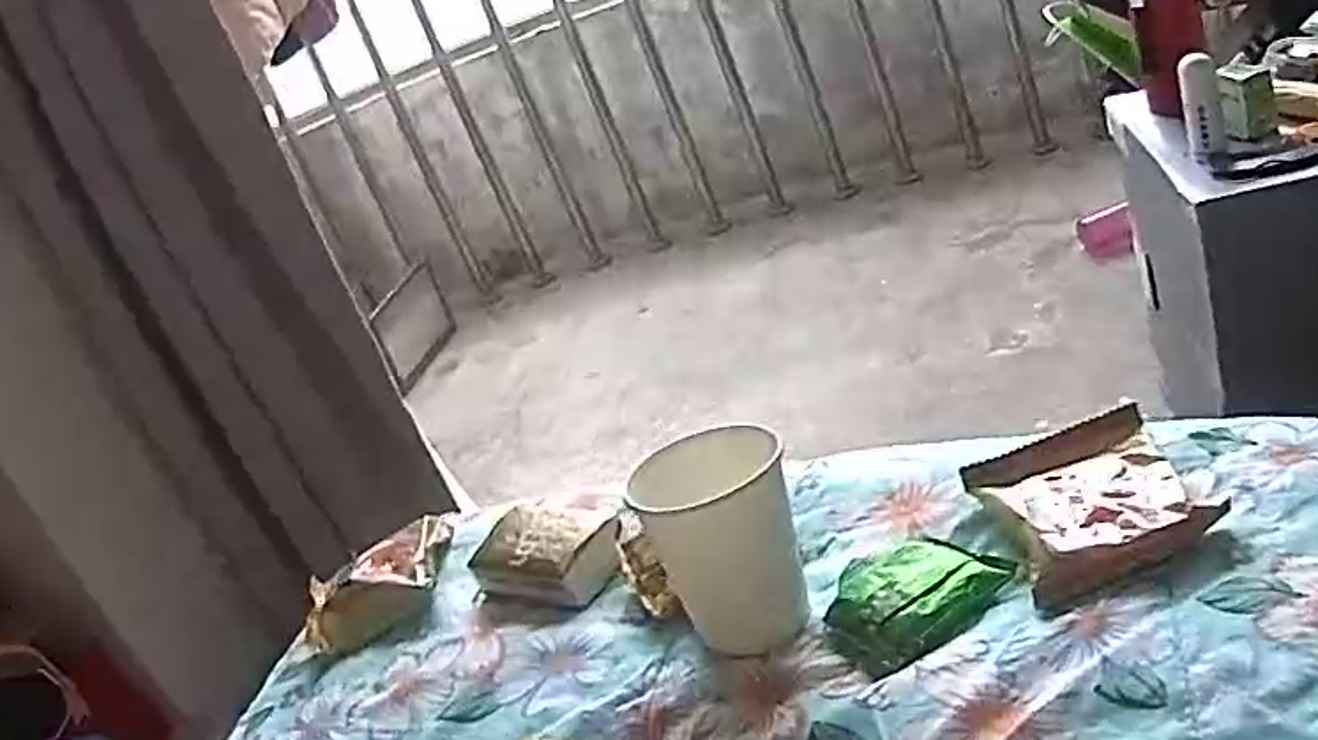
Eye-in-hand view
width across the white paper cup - 2.3 in
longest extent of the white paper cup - 4.0 in
